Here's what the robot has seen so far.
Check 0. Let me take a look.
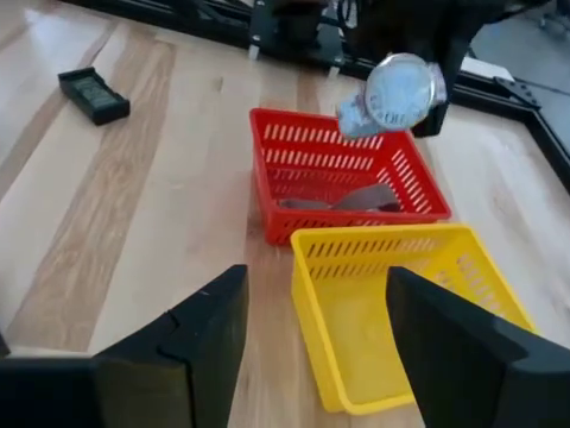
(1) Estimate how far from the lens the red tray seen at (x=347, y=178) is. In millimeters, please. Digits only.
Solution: 385
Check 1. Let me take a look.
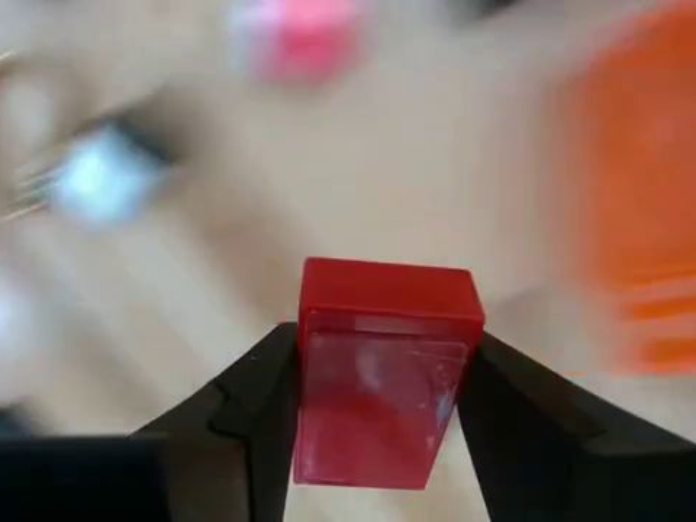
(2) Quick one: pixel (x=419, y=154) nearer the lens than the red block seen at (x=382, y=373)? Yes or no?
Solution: no
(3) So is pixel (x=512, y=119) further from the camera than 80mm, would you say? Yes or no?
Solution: yes
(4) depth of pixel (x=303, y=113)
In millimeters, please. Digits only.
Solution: 187
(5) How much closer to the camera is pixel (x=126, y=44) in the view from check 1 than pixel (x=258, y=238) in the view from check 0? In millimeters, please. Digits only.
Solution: 131
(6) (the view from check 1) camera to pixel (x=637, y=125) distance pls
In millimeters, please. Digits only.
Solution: 188
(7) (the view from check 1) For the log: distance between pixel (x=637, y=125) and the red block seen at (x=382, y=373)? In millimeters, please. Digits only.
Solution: 164
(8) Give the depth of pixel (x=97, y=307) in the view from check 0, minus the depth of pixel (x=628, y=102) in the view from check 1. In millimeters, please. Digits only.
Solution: 57
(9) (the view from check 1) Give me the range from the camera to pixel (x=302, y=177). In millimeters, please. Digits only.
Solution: 195
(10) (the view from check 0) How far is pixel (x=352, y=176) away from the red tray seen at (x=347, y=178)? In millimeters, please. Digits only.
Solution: 6
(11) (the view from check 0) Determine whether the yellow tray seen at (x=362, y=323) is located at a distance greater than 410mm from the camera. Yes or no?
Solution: no
